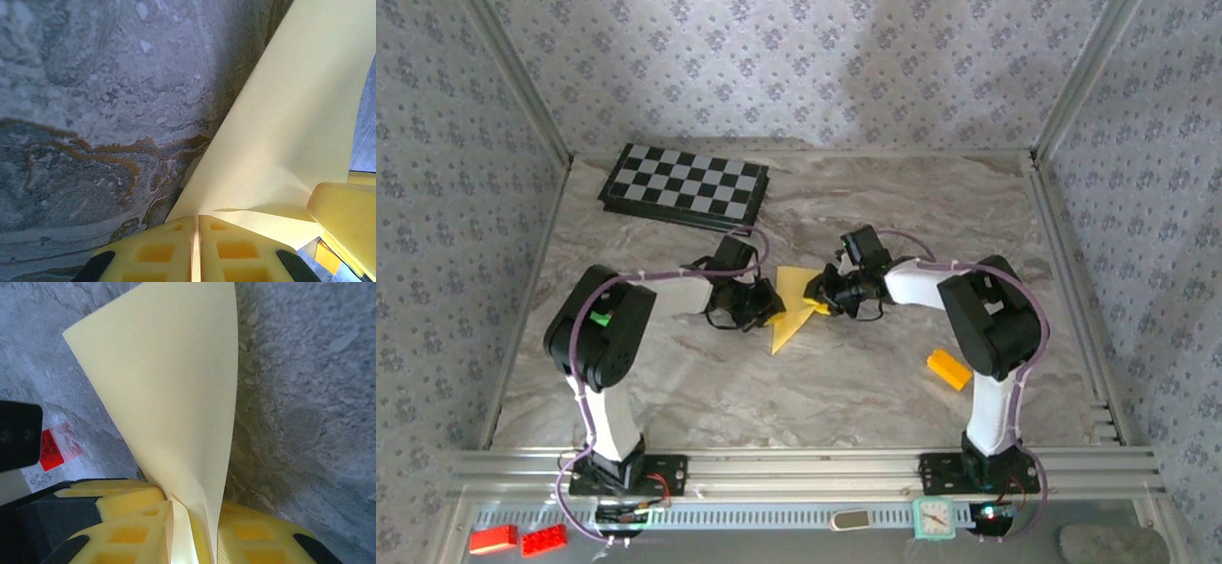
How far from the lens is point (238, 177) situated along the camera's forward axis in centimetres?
9.4

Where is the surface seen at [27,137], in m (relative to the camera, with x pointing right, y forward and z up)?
(-0.031, 0.044, 0.001)

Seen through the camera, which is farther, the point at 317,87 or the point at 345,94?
the point at 345,94

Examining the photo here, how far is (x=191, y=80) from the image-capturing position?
0.205ft

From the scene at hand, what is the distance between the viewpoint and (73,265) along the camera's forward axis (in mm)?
65

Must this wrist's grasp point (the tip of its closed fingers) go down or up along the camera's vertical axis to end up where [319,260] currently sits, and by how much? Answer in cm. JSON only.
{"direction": "down", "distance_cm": 14.7}

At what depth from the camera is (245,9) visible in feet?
0.208

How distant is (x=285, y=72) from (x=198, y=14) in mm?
46

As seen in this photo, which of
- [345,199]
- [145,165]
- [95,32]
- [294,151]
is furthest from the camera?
[294,151]

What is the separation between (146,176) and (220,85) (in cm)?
3.5

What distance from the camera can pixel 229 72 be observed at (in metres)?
0.070

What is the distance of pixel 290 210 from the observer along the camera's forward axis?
13.0cm

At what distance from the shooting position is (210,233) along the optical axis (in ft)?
0.237

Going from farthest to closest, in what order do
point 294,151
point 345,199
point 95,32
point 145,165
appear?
point 294,151 > point 345,199 > point 145,165 > point 95,32

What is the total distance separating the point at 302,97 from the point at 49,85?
9.6cm

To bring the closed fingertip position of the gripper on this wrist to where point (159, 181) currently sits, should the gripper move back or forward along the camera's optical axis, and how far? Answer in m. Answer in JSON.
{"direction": "back", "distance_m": 0.021}

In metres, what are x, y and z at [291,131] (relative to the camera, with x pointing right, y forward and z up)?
(0.047, 0.107, 0.005)

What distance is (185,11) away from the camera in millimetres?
53

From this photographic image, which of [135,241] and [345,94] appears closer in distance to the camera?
[135,241]

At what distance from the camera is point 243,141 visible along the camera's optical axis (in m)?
0.087

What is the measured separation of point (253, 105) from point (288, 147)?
0.042 metres

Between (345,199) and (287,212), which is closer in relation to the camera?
(345,199)

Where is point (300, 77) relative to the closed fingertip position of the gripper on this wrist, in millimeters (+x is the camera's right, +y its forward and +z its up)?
(43, 1, 61)

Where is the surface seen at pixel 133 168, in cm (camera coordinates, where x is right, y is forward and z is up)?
(-1.6, 6.3, -0.8)

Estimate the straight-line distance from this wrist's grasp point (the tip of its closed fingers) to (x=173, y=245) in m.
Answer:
0.026

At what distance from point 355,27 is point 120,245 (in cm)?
13.5
